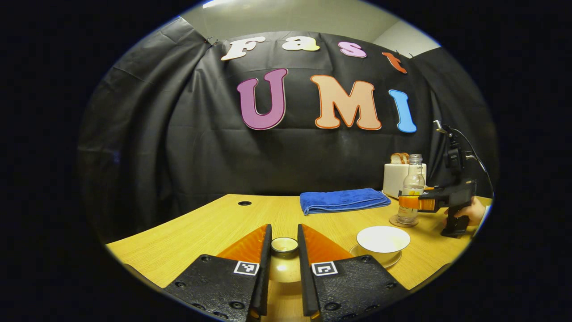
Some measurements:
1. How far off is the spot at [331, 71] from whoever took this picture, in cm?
58.3 cm.
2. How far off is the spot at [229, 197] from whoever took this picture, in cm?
60.9 cm.
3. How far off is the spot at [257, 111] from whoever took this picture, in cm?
61.6 cm.
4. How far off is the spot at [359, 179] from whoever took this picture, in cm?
61.2 cm.
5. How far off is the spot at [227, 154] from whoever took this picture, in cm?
65.5 cm.
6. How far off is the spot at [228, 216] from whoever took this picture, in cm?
38.8 cm.
